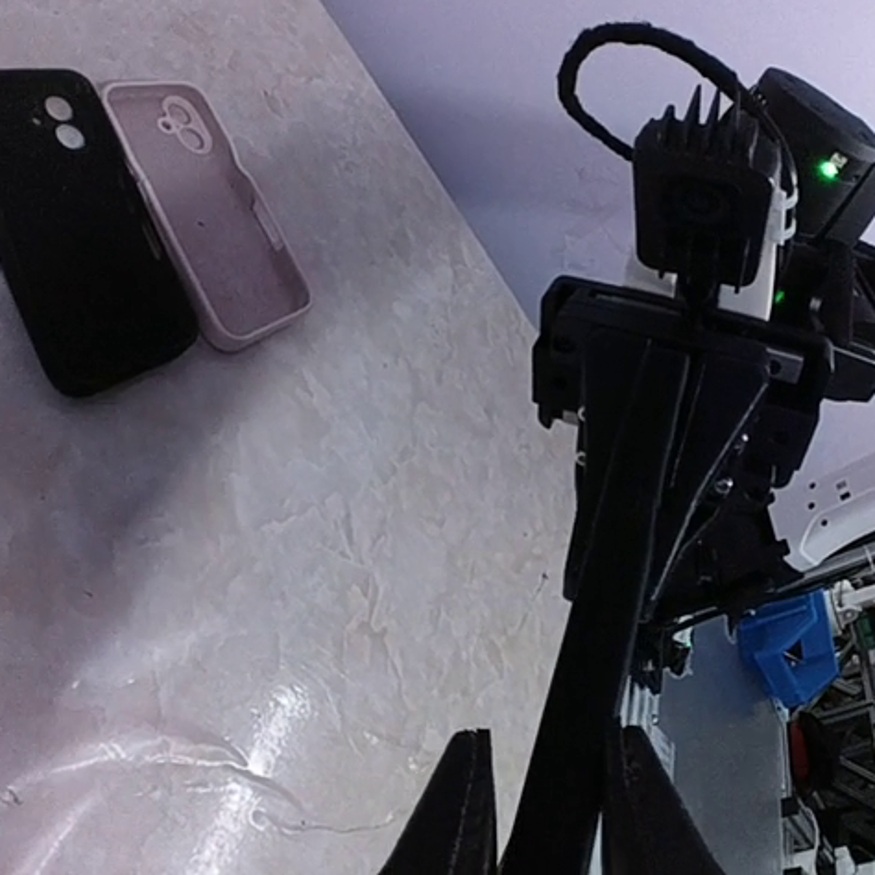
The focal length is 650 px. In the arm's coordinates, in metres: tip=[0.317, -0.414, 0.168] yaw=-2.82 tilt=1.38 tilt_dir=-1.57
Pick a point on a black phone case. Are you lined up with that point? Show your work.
Black phone case: at (104, 311)
Going straight down, the gripper lands at: (543, 755)
Offset right in the picture ~ -0.076 m
Offset up in the picture ~ 0.155 m
Picture right, in the arm's axes = (cos(yaw), sin(yaw)) = (cos(-2.82), sin(-2.82)) = (-0.949, -0.316)
Picture up, in the arm's axes = (-sin(yaw), cos(yaw)) = (0.316, -0.949)
Move = offset right * picture right + offset up * picture up = -0.076 * (-0.949, -0.316) + 0.155 * (0.316, -0.949) = (0.121, -0.123) m
New position = tip + move = (0.317, -0.414) + (0.121, -0.123) = (0.438, -0.537) m
Distance to move = sqrt(0.121**2 + (-0.123)**2) = 0.173 m
Lined up (within 0.02 m)? 0.173 >= 0.02, so no
